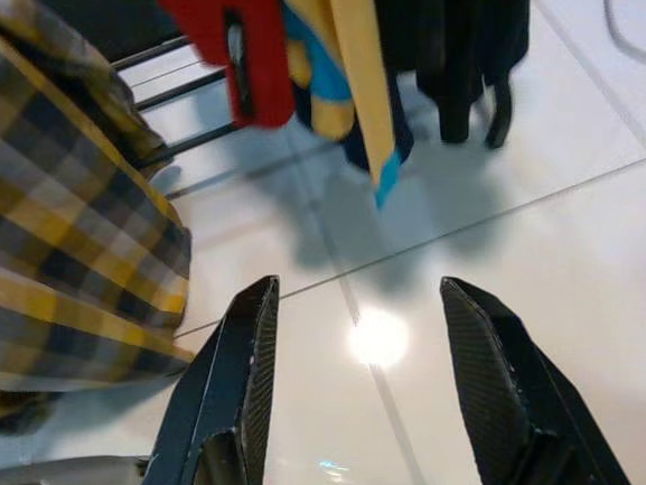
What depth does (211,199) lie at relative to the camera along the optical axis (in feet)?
2.697

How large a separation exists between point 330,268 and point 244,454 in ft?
2.208

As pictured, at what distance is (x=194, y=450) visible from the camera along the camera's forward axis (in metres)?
0.066

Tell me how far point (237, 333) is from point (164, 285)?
66.4 centimetres

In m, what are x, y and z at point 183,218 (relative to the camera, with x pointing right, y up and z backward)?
(-0.252, 0.043, -0.815)

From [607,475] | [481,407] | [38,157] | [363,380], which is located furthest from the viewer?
[363,380]

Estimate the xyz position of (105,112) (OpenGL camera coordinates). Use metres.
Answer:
(-0.279, 0.167, -0.576)

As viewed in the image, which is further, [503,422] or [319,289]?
[319,289]

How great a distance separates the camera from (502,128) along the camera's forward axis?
75.6 centimetres

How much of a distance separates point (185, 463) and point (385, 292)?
655mm

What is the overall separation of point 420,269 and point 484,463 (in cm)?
64.0

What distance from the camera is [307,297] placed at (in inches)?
28.55

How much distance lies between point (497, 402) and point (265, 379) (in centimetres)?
4.3

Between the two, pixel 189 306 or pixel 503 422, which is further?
pixel 189 306

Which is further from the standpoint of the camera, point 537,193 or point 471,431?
point 537,193

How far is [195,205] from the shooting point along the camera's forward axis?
2.694 feet

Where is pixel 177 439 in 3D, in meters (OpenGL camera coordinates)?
(-0.022, -0.029, -0.068)

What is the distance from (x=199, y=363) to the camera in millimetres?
79

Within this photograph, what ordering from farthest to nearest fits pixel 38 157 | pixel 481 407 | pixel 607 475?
pixel 38 157 > pixel 481 407 > pixel 607 475

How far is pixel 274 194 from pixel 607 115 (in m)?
0.589

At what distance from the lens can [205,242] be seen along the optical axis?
31.22 inches

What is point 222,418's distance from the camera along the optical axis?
0.230 ft

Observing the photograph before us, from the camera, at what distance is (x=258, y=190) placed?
2.689 feet
